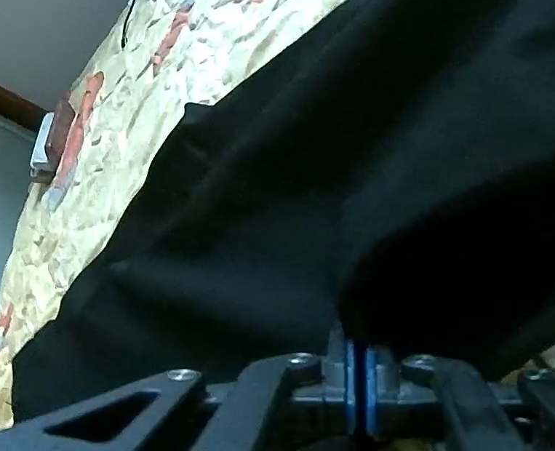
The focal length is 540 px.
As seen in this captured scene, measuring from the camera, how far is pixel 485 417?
2.82 inches

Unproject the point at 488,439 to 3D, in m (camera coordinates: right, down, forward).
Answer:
(0.027, 0.029, 0.065)

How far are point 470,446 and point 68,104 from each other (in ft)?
3.229

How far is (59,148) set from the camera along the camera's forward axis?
816mm

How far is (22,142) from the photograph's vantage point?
4.770 ft

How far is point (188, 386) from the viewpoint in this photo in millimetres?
86

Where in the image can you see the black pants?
[524, 68]

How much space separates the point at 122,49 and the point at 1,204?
0.780m

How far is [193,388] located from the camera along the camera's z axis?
0.285 feet

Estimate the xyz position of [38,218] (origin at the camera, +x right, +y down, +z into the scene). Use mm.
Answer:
(-328, -6, 694)

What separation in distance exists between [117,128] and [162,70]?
3.45 inches

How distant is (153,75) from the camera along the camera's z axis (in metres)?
0.485

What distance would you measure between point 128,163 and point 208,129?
182mm

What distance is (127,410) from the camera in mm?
83

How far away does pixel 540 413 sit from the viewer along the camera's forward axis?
0.240ft
